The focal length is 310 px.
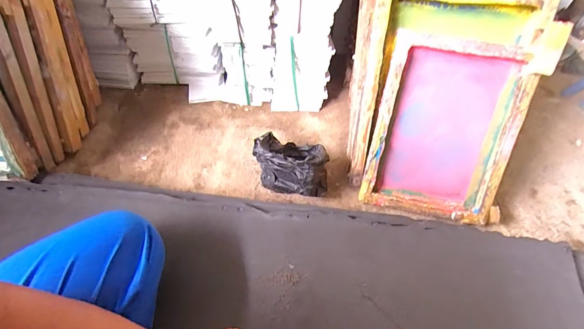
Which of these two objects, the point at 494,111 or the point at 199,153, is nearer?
the point at 494,111

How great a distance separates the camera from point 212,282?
58.6cm

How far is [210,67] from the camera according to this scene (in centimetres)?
96.1

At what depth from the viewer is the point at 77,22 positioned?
0.819 metres

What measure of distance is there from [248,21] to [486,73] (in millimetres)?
543

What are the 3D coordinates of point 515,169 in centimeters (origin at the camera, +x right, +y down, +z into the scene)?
(58.9, 1.4, 81.5)

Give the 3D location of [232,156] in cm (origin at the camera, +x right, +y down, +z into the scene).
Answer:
(-16.2, -2.2, 84.0)

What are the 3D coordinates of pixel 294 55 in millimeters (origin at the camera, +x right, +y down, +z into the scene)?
(8, -295, 835)

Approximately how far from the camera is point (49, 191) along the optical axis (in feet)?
2.210

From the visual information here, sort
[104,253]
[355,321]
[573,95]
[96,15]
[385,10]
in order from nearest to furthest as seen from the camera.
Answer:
[104,253] → [355,321] → [385,10] → [96,15] → [573,95]

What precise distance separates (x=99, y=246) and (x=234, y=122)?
0.534 metres

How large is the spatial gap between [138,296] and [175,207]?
22.3cm

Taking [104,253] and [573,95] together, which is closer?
[104,253]

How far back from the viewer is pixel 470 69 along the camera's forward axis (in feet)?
2.102

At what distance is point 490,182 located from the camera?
689 mm

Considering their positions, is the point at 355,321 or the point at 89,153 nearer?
the point at 355,321

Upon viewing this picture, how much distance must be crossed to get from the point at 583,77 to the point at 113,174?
147.8 centimetres

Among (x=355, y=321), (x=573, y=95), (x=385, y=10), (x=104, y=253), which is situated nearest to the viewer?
(x=104, y=253)

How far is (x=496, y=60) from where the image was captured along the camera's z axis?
624 mm

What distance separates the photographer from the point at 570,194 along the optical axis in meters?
0.784

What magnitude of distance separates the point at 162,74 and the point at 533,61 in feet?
3.151

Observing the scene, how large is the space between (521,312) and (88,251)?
2.458 ft

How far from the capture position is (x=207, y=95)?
1012 mm
